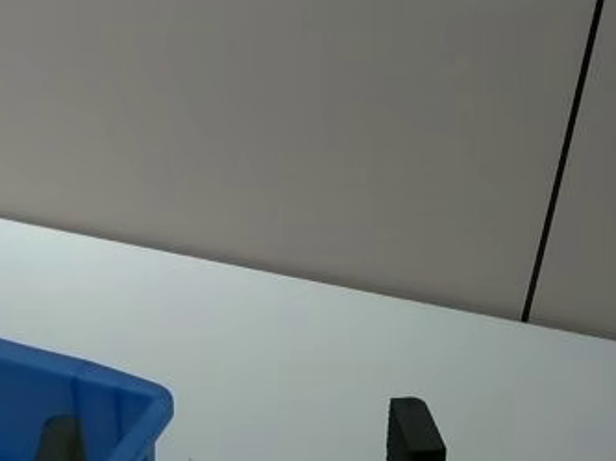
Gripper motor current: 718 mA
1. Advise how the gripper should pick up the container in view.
Pinch its rim gently, keep it level
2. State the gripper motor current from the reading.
The gripper motor current is 718 mA.
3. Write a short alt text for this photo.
A blue plastic container sits at the lower left of a white surface, with dark gripper fingers at the bottom edge and a grey panelled wall behind.
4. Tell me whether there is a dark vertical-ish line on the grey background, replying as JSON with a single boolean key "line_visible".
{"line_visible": true}
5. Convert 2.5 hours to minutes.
2.5 hours is 150 minutes.
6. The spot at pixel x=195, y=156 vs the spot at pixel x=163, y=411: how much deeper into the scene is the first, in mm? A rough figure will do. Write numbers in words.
Two hundred thirty-six millimetres
